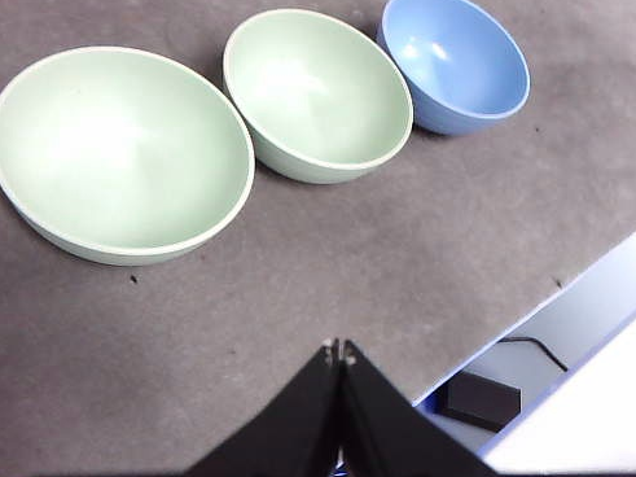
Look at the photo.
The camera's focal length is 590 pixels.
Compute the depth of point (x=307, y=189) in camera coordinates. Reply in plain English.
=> From the viewpoint of this photo, point (x=307, y=189) is 42.5 centimetres away.
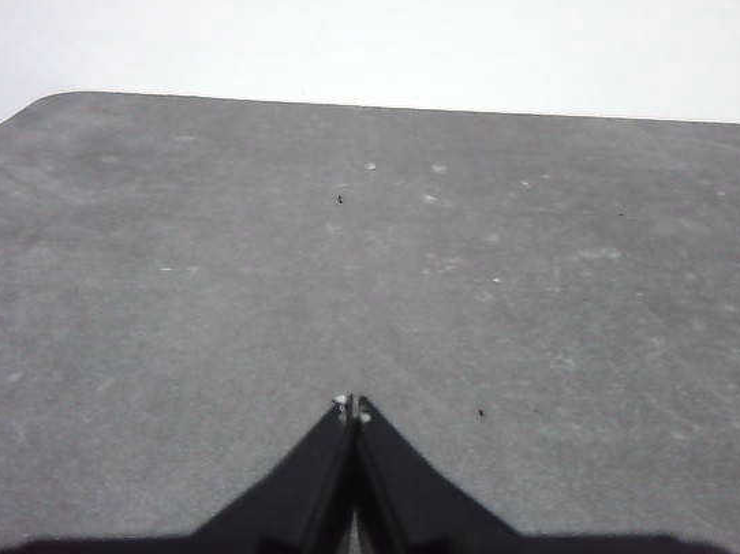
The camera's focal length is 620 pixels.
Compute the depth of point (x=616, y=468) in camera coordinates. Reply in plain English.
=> From the viewpoint of this photo, point (x=616, y=468) is 28.3 centimetres away.
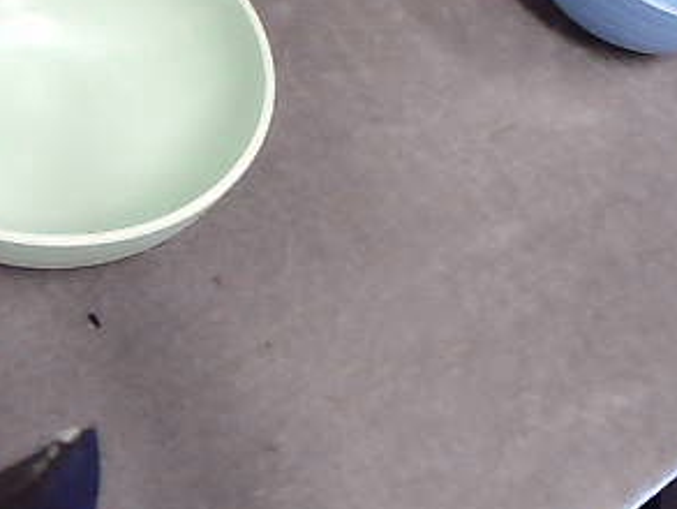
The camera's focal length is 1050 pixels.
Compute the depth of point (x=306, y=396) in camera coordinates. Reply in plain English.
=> From the viewpoint of this photo, point (x=306, y=396) is 36.2 centimetres away.
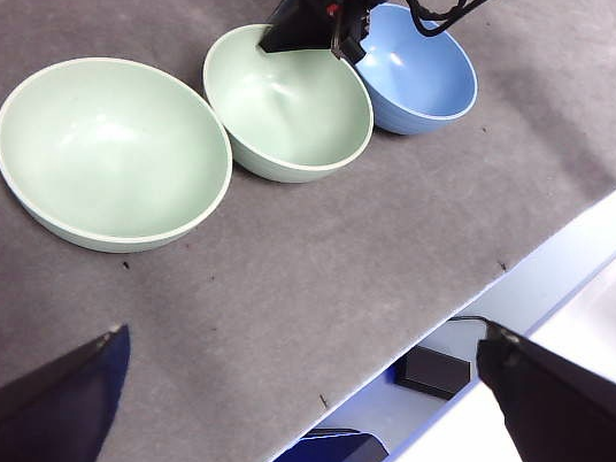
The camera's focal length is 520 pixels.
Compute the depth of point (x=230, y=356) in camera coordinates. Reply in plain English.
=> From the viewpoint of this photo, point (x=230, y=356) is 33.9 centimetres away.
